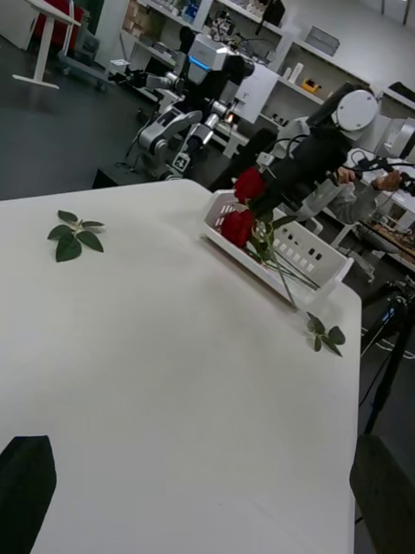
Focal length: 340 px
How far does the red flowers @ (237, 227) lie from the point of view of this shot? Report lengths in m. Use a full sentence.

The red flowers @ (237, 227) is at a depth of 0.847 metres.

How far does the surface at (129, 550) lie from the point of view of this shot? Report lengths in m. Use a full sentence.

The surface at (129, 550) is at a depth of 0.291 metres.

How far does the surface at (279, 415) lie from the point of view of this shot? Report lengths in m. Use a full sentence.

The surface at (279, 415) is at a depth of 0.506 metres.

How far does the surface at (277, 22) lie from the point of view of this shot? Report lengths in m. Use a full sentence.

The surface at (277, 22) is at a depth of 4.922 metres.

